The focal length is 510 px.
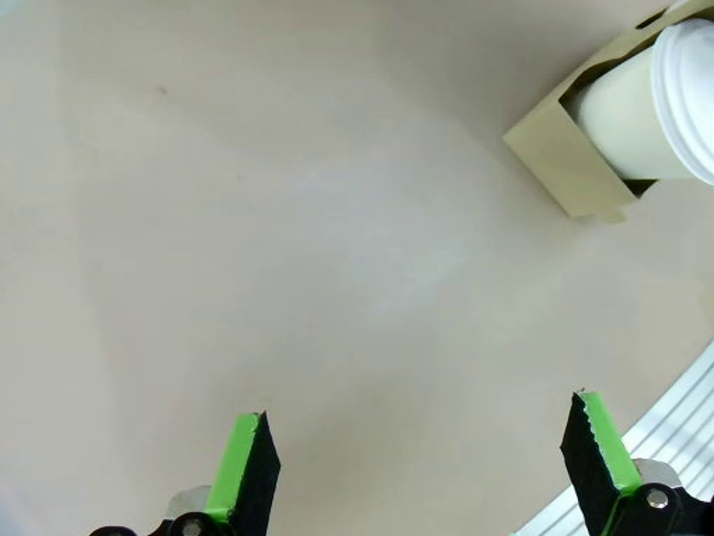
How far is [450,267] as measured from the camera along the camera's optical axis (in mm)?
361

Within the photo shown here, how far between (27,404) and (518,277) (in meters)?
0.39

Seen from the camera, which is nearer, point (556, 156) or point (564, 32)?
point (556, 156)

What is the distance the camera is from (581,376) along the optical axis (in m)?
0.37

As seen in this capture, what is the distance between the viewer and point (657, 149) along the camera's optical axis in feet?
0.72

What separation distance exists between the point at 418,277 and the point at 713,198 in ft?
0.96

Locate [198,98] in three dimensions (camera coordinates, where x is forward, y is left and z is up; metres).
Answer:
(0.348, 0.117, 0.124)

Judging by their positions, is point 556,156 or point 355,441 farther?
point 355,441

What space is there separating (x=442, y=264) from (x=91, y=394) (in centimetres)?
27.7

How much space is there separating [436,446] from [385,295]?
119mm

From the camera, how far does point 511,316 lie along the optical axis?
0.36 m

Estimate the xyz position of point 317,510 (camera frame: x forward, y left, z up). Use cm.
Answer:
(34.7, 3.1, -17.8)

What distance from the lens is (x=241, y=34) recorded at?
35.2 cm

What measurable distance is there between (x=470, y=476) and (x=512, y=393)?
2.82 inches

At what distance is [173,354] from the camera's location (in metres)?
0.34

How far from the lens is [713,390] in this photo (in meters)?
0.54

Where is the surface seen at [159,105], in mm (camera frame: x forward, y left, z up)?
(346, 147, 120)

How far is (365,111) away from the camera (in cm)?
35.8

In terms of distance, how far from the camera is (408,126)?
1.184 feet

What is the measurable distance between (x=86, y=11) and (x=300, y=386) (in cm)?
34.7

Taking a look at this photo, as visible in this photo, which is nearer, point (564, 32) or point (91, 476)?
point (91, 476)
